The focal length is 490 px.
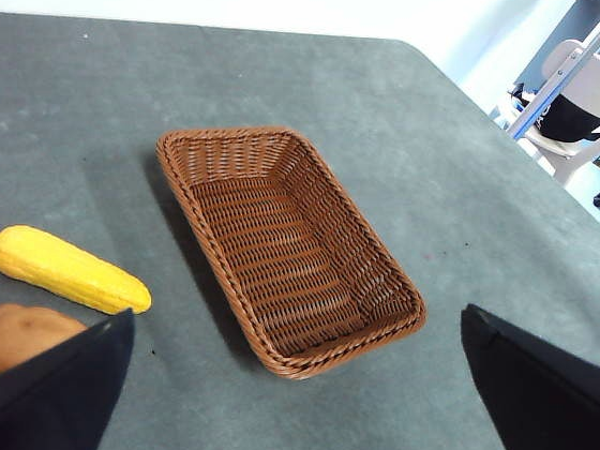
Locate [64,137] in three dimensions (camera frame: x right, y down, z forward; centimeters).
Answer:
(-25.9, -9.6, 53.8)

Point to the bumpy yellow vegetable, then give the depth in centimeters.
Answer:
[68, 270], 39.6 centimeters

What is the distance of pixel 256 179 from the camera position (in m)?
0.605

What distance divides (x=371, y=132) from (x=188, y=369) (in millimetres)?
517

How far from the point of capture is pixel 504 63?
143.7 cm

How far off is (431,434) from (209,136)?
378 millimetres

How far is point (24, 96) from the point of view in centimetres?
55.6

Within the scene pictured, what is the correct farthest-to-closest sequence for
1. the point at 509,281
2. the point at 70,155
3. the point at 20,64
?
the point at 509,281 > the point at 20,64 > the point at 70,155

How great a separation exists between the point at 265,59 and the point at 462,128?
0.399 m

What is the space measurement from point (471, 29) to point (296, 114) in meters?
0.724

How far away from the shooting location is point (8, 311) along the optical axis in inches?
13.45

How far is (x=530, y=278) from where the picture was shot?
697 millimetres

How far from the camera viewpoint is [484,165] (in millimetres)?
870

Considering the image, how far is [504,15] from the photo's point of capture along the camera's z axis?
49.04 inches

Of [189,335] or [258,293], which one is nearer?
[189,335]

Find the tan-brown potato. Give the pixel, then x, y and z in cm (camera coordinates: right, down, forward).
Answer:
(16, 336), at (-19.1, 7.6, 33.0)

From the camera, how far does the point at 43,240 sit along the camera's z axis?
0.403 meters

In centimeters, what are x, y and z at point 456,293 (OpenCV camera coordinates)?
(19.8, 8.6, 61.5)

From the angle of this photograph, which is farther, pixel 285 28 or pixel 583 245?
pixel 285 28

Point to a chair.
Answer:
[581, 100]
